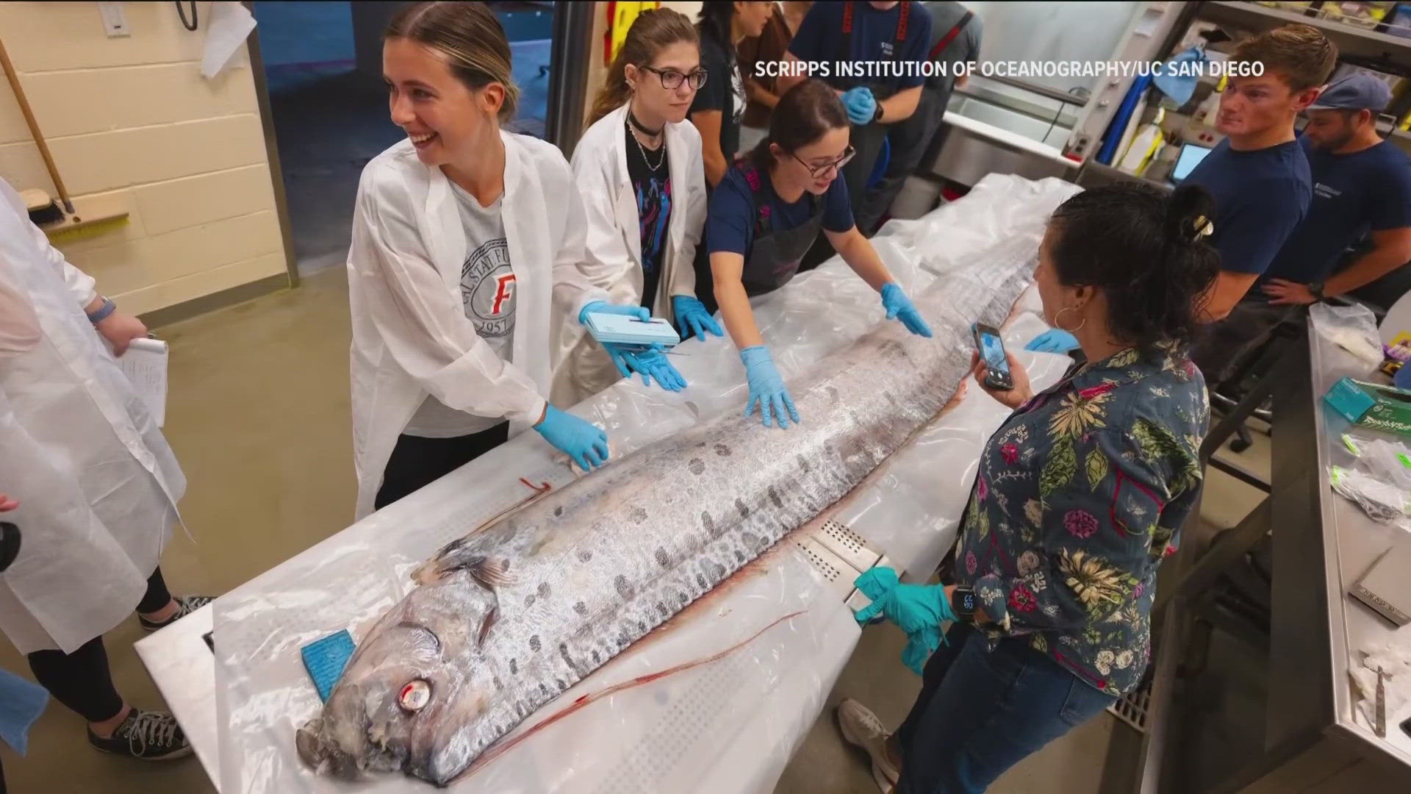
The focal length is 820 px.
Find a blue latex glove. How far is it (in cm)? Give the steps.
Location: (906, 612)
Opposite edges: (865, 571), (938, 645)
Span in the image = sqrt((938 - 865)^2 + (645 - 571)^2) = 104 px
Real span ≈ 18.9 cm
Depth = focal length * real span / span in the image = 820 * 18.9 / 104 = 149.0 cm
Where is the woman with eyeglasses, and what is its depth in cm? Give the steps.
Location: (642, 198)
Opposite edges: (625, 376), (659, 9)
Span in the image = sqrt((659 - 625)^2 + (376 - 9)^2) = 369 px
Real span ≈ 88.7 cm
Depth = focal length * real span / span in the image = 820 * 88.7 / 369 = 197.1 cm
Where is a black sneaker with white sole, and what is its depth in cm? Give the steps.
Location: (145, 738)
Opposite edges: (89, 738), (185, 738)
Span in the image = 185 - 89 = 96 px
Real span ≈ 20.4 cm
Depth = focal length * real span / span in the image = 820 * 20.4 / 96 = 174.2 cm
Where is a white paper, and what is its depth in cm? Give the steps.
Location: (147, 375)
Opposite edges: (139, 340), (161, 426)
Span in the image = sqrt((161 - 139)^2 + (426 - 340)^2) = 89 px
Real span ≈ 17.4 cm
Depth = focal length * real span / span in the image = 820 * 17.4 / 89 = 160.3 cm
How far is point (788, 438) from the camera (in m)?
1.782
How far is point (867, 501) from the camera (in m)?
1.793
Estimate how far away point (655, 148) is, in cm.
199.0
